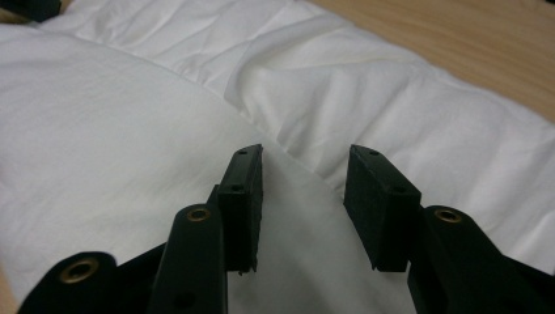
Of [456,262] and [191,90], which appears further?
[191,90]

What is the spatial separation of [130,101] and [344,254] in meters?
0.18

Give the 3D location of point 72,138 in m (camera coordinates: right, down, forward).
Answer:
(-0.140, -0.013, 0.194)

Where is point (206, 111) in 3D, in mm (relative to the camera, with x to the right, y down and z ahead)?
(-51, -32, 204)

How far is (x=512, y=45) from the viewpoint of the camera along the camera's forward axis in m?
0.25

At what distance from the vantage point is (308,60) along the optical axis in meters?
0.23

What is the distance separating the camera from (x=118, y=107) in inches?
8.25

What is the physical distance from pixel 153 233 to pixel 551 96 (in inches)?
11.61

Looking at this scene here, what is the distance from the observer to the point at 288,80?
21.4cm

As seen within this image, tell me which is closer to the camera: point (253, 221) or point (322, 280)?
point (253, 221)

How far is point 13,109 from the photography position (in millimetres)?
203

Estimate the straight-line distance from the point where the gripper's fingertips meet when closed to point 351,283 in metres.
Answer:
0.07

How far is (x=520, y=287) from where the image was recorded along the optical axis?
5.7 centimetres

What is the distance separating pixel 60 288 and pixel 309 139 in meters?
0.15

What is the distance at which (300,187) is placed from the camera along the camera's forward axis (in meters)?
0.17

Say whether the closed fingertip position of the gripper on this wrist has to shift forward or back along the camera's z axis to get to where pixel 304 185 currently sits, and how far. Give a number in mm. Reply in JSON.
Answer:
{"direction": "forward", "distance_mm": 60}

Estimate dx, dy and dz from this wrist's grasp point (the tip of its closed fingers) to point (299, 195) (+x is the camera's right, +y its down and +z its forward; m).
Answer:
(0.004, 0.016, 0.056)

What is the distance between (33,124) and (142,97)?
7.4cm

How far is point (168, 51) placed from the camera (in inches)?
9.53

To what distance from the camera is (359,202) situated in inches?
4.74

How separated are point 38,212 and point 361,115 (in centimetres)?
21.5

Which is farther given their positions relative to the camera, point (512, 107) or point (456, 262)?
point (512, 107)

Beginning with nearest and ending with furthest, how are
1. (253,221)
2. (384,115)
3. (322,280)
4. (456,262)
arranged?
1. (456,262)
2. (253,221)
3. (322,280)
4. (384,115)

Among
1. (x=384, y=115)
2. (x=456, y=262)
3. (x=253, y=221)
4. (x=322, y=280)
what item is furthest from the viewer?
(x=384, y=115)

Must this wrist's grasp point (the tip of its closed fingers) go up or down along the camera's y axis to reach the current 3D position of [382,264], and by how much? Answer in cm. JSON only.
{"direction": "down", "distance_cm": 2.8}

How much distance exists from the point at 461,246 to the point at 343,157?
0.12m

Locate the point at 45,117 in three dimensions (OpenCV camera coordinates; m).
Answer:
(-0.167, -0.028, 0.203)
